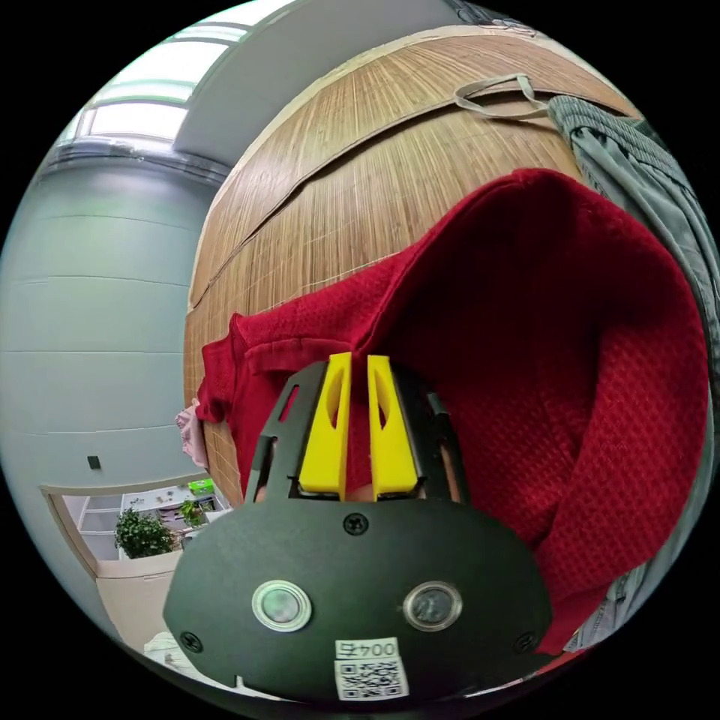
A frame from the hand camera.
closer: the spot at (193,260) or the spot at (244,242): The spot at (244,242).
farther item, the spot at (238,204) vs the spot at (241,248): The spot at (238,204).
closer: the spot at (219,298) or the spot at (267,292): The spot at (267,292).
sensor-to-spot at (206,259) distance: 71.7 cm.
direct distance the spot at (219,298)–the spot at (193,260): 153.5 cm.
